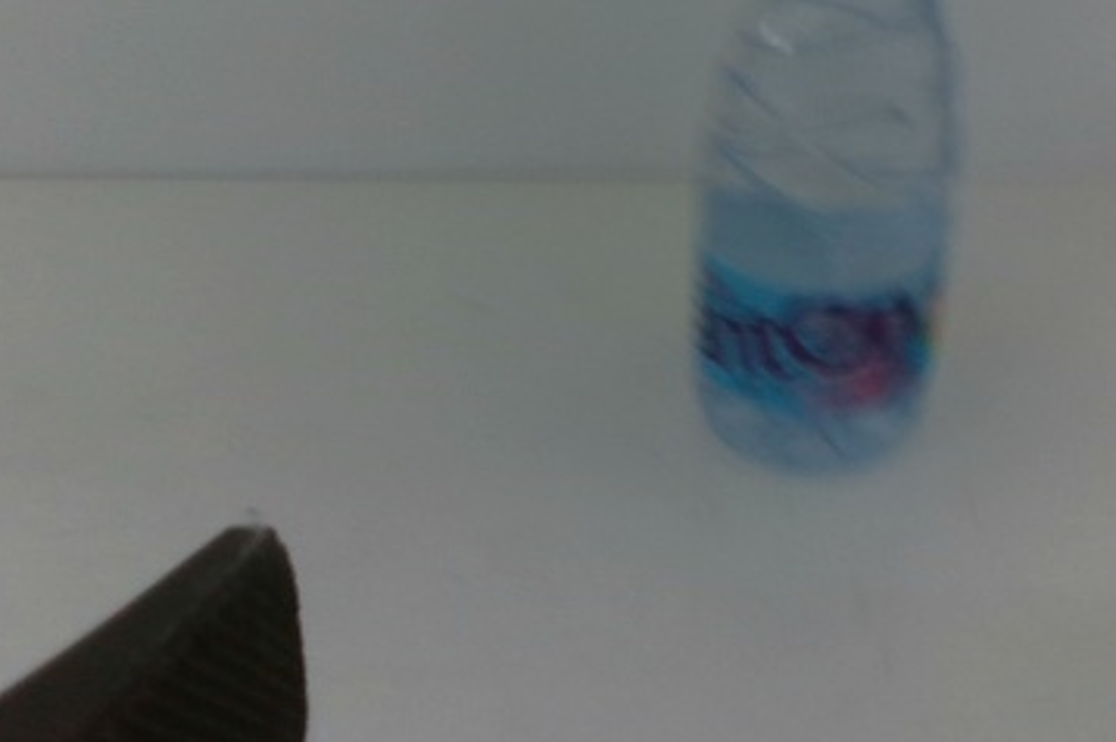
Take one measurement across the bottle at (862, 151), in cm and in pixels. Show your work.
Real span ≈ 6.2 cm
Edges: (703, 148), (955, 153)
Span in the image = √((955 - 703)² + (153 - 148)²) = 252 px
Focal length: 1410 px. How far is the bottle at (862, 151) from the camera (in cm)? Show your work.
Distance from the camera = focal length × real span / span in the image = 1410 × 6.2 / 252 = 34.7 cm
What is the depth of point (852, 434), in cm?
37.1
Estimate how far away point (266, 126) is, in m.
0.537
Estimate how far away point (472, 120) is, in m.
0.534
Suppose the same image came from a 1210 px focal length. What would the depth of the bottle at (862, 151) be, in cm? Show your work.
Distance from the camera = focal length × real span / span in the image = 1210 × 6.2 / 252 = 29.8 cm
